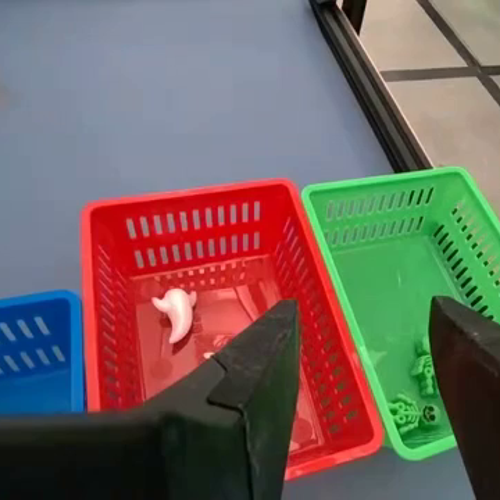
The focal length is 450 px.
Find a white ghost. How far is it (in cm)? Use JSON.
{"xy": [177, 313], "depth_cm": 25.1}
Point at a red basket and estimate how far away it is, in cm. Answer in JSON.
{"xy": [210, 313], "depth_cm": 26.7}
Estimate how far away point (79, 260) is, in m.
0.28
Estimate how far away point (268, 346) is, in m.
0.08
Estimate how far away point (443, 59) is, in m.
2.05
